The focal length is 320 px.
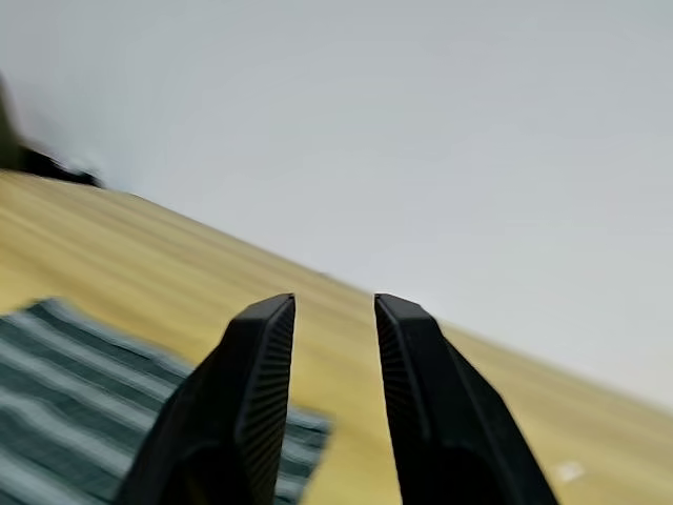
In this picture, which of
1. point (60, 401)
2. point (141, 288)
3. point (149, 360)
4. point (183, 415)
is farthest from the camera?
point (141, 288)

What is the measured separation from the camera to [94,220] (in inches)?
23.99

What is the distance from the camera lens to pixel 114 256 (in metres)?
0.489

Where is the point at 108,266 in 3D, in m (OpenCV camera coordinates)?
(-0.317, -0.009, 0.446)

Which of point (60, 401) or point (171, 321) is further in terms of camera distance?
point (171, 321)

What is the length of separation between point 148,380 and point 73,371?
53 mm

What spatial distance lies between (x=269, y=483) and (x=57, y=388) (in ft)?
0.800

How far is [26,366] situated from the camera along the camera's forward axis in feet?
0.762

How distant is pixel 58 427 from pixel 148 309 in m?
0.186

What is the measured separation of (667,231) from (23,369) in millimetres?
864

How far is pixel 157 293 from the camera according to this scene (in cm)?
41.8

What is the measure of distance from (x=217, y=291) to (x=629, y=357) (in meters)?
0.721

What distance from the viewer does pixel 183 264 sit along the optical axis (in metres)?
0.547

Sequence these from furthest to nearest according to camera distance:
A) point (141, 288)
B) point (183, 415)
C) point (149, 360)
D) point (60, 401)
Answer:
point (141, 288) > point (149, 360) > point (60, 401) > point (183, 415)

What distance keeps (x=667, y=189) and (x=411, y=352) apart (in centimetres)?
73.7

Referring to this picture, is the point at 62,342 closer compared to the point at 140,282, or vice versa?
the point at 62,342

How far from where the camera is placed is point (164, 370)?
0.278 metres

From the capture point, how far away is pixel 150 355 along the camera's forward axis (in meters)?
0.291

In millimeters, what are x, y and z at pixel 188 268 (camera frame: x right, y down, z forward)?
(-248, -7, 538)

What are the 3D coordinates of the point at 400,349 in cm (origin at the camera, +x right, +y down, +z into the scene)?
(1.3, 1.6, 6.7)

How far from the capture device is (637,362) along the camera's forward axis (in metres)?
0.561

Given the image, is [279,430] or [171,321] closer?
[279,430]

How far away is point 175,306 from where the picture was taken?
0.397 m
